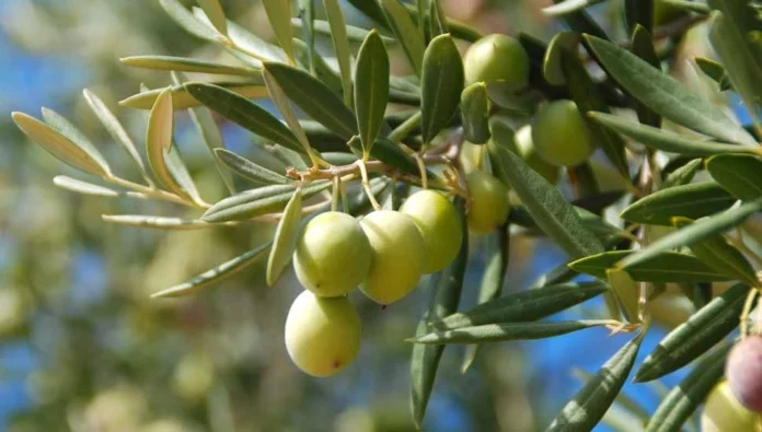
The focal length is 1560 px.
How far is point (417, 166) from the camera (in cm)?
41.3
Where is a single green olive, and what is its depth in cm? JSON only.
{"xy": [392, 256], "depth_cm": 36.9}
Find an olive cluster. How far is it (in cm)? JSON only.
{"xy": [374, 266], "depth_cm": 37.5}
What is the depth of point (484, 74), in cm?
42.2
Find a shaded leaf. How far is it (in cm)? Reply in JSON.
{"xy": [665, 93], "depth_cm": 36.5}
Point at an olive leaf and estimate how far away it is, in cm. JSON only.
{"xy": [371, 89], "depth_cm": 38.6}
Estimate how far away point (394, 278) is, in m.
0.372
